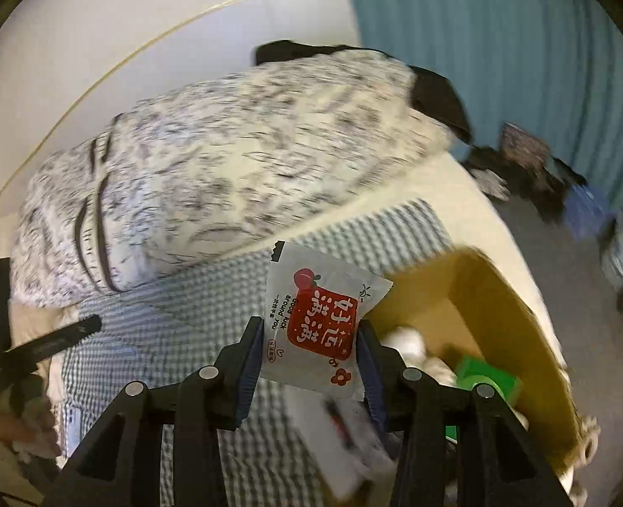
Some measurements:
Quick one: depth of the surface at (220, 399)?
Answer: 0.065 m
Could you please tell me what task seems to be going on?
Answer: A gripper is holding a small packet, seemingly moving it into or out of a box of items.
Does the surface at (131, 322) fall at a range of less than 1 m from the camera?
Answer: yep
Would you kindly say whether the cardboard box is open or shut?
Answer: It is open.
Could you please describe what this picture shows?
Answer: A black two-fingered gripper holds a white packet with a red label above a bed with checkered and patterned bedding, beside a cardboard box of assorted items.
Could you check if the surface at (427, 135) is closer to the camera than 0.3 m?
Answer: nope
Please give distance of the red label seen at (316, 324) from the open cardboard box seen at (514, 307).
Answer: 0.209 m
